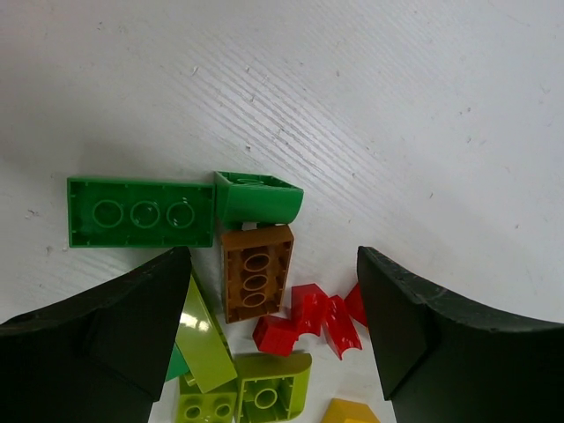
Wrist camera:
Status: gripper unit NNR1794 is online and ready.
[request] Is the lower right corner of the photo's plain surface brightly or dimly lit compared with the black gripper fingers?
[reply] Brighter than the fingers
[request] between the surface at (499, 168) and the surface at (100, 144) which is further from camera
[reply] The surface at (499, 168)
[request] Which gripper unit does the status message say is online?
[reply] NNR1794
[request] What's the length of the vector from the brown-orange brick at (256, 272) to the flat green brick at (141, 212)? Measure in inches.
[reply] 2.4 inches
[request] Measured from the camera, is the curved green brick at (258, 197) farther than the flat green brick at (141, 212)? Yes or no?
[reply] No
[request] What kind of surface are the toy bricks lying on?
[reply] They are lying on a plain, pale grey or whitish flat surface.
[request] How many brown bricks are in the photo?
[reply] One
[request] camera to the brown-orange brick at (256, 272) distance pls
Measure in inches.
[reply] 6.6 inches
